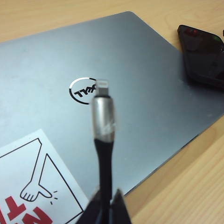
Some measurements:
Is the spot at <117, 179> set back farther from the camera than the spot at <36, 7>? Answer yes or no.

no

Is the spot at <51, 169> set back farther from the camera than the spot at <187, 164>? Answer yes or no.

no

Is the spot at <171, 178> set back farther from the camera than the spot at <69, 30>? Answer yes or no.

no

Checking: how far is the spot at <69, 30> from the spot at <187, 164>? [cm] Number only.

23.3

